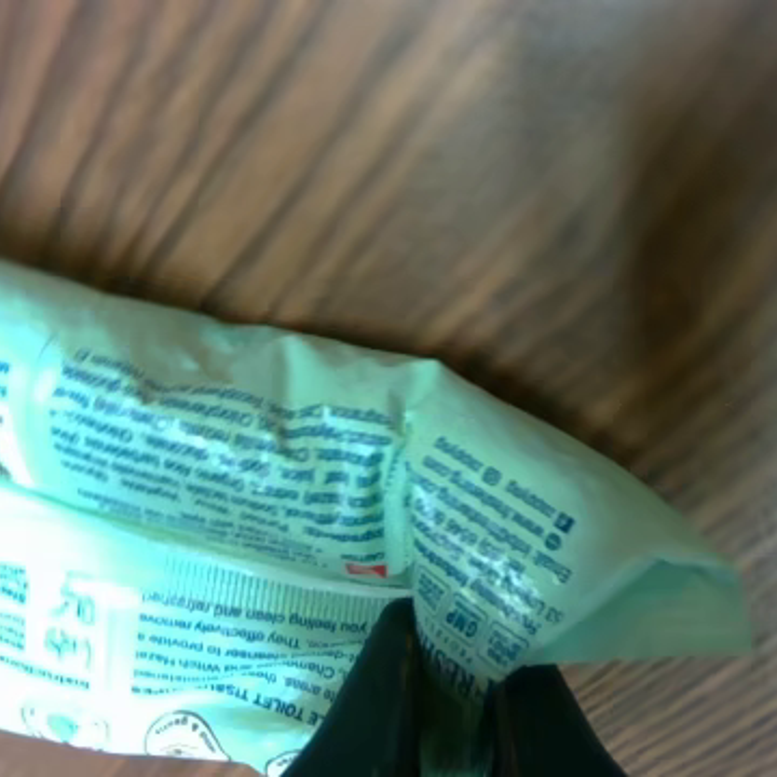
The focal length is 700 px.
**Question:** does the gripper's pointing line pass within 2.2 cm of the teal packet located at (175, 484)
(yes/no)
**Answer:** no

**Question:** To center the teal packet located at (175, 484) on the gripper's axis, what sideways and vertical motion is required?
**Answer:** 3.8 cm to the left, then 2.2 cm up

